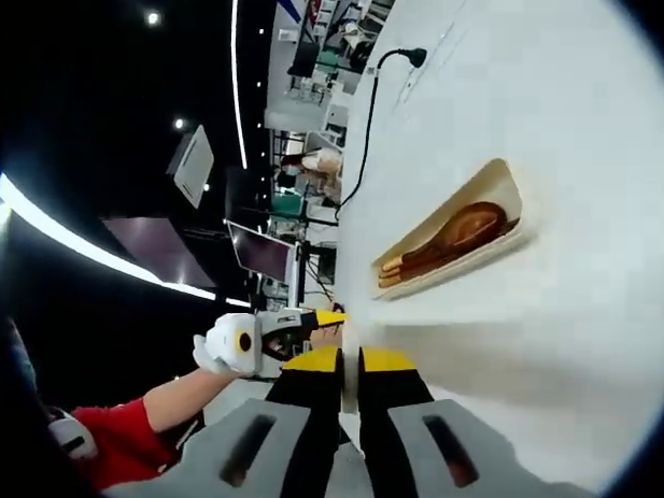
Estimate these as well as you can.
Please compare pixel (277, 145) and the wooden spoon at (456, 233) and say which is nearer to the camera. the wooden spoon at (456, 233)
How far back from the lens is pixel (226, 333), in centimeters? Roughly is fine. 22 cm
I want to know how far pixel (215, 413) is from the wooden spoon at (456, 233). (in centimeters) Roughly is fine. 464 cm
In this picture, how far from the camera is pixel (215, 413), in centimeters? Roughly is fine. 291 cm
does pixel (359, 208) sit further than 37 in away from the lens no
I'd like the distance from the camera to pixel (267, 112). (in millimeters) 5757 mm
